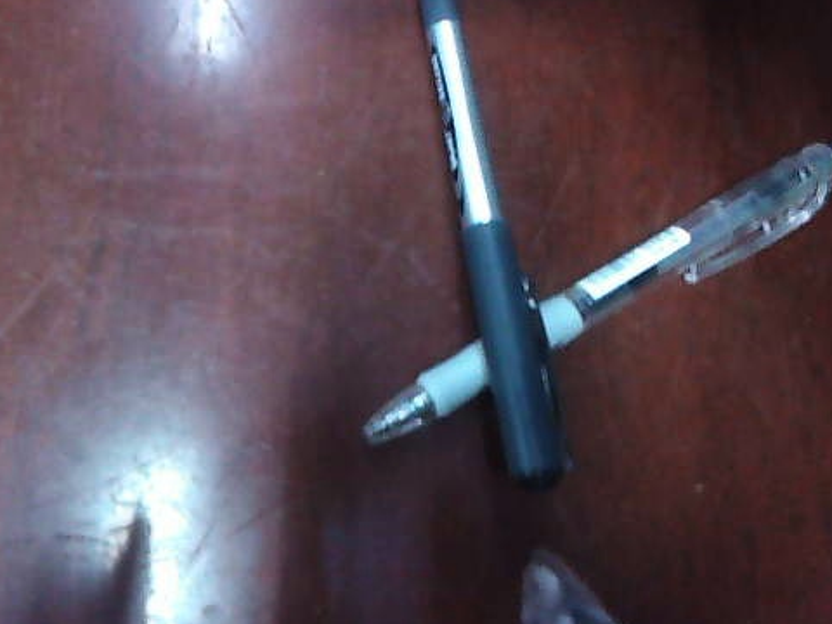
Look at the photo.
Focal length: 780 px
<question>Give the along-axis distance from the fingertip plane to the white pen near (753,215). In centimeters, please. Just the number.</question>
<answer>11</answer>
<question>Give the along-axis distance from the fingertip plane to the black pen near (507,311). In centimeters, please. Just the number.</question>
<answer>8</answer>
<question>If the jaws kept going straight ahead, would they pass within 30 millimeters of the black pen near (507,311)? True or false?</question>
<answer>False.</answer>
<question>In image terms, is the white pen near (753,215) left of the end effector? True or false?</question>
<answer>False.</answer>
